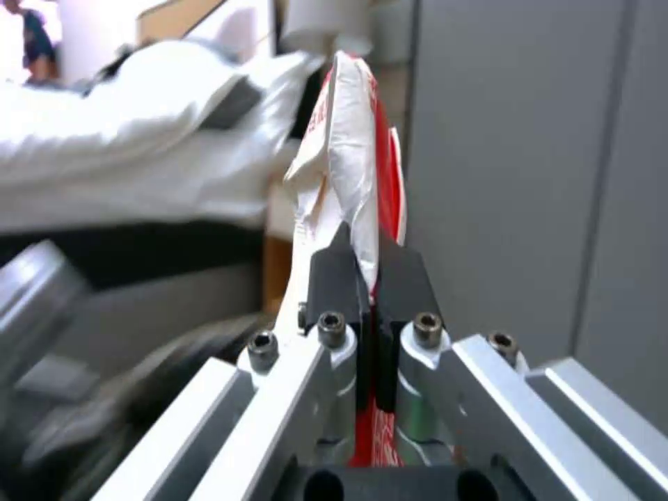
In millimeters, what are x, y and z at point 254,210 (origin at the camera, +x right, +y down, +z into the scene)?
(-277, -110, 1173)

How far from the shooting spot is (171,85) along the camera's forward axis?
0.993m

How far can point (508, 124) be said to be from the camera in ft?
3.242

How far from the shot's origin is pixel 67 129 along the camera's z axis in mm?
743

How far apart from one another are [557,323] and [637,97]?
1.528ft

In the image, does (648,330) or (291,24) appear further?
(291,24)

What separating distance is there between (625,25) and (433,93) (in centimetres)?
48.5

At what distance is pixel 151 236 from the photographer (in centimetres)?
94.2

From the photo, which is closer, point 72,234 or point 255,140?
point 72,234

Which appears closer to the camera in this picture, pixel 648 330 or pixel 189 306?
pixel 648 330

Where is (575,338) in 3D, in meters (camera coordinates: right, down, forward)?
(0.669, 0.178, 0.934)

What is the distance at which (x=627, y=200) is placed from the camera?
83.8 centimetres

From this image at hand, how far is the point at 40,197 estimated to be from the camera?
2.438 feet

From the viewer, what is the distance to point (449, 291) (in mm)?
1147

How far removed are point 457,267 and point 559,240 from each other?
294 millimetres

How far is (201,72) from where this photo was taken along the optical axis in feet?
3.490

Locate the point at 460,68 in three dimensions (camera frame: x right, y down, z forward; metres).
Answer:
(0.394, -0.434, 1.057)

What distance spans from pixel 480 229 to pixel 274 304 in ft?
2.377

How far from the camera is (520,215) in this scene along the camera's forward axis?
3.258 ft

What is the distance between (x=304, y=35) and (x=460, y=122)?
21.73 inches

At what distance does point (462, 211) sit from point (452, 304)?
237mm
